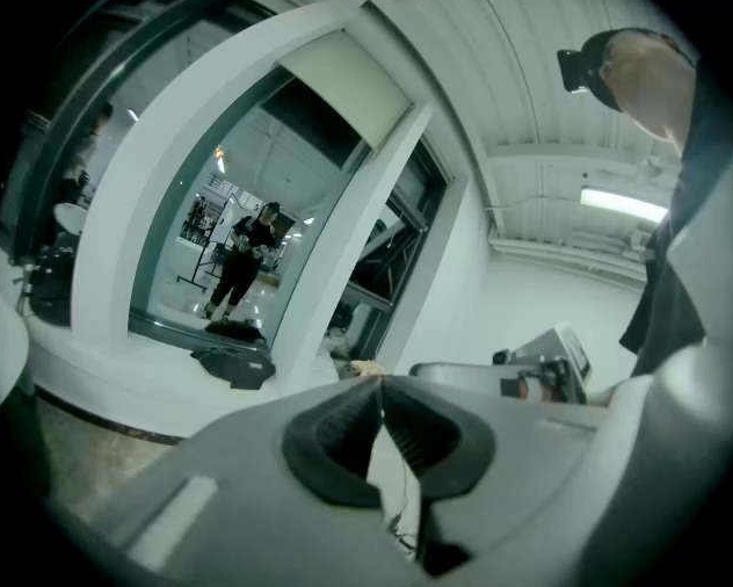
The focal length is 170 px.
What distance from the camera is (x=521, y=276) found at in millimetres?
1937

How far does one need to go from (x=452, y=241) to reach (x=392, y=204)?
60.8cm

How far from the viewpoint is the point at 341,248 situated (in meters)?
0.779

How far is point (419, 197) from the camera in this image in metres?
1.622

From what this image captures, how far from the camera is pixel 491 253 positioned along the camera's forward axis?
2.287 metres

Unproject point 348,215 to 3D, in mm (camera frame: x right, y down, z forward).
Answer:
(-94, -402, 846)

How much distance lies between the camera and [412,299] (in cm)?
136.9

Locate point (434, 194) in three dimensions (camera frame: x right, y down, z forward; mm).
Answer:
(687, -1017, 1563)

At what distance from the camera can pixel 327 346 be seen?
4.211 feet

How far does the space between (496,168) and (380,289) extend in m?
1.751

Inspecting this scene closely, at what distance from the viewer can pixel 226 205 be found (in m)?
2.263

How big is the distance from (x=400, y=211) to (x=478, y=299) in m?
1.845

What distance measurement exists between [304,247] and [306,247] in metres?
0.034

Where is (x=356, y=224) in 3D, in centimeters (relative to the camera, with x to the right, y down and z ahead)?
(-4.6, -31.7, 76.7)

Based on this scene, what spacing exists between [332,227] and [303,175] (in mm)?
2960

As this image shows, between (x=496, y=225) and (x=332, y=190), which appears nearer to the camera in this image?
(x=332, y=190)

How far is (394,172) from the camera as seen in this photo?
2.662 feet

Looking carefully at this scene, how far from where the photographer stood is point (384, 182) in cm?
79.0

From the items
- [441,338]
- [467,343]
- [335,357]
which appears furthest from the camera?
[467,343]

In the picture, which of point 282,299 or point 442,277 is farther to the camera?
point 442,277

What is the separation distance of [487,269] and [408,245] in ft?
5.374

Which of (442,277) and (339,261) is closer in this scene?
(339,261)

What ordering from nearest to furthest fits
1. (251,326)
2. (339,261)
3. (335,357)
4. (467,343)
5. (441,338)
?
(339,261) < (251,326) < (335,357) < (441,338) < (467,343)
